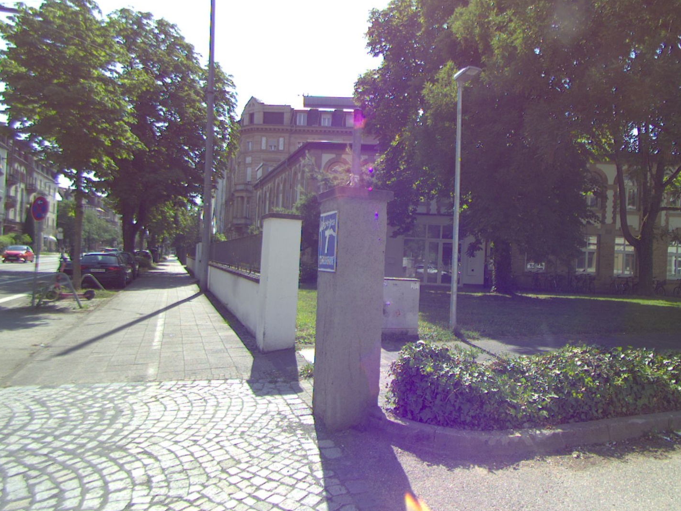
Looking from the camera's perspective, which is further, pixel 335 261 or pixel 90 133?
pixel 90 133

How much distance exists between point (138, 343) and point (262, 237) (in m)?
2.53

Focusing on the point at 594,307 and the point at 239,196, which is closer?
the point at 594,307

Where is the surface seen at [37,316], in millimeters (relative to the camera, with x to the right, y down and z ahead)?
(-6328, 1237, 10512)

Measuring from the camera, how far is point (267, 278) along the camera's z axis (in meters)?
6.82

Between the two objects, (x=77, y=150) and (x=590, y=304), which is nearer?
(x=590, y=304)

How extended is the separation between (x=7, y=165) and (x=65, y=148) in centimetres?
8274

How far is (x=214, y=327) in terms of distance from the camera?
8.89m

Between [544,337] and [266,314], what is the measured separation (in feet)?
16.6

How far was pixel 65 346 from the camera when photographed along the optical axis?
23.4 feet

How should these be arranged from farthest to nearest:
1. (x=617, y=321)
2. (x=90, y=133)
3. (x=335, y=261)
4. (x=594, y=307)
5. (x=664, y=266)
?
(x=664, y=266) → (x=90, y=133) → (x=594, y=307) → (x=617, y=321) → (x=335, y=261)

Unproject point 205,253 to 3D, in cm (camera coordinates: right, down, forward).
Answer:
(-567, -9, 2057)

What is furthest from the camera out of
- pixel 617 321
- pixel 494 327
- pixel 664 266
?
pixel 664 266

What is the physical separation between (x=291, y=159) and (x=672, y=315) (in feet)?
82.6

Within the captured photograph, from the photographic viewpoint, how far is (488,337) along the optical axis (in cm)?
820

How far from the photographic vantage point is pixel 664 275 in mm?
25218

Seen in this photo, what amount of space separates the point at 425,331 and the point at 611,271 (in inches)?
892

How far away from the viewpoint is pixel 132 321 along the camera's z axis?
9.65m

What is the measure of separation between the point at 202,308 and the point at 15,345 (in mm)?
4706

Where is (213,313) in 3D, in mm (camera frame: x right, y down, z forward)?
(-2845, 1268, 10946)

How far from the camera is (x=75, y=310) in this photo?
11.8m

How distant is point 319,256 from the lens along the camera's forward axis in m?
4.15

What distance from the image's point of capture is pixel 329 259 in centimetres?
394
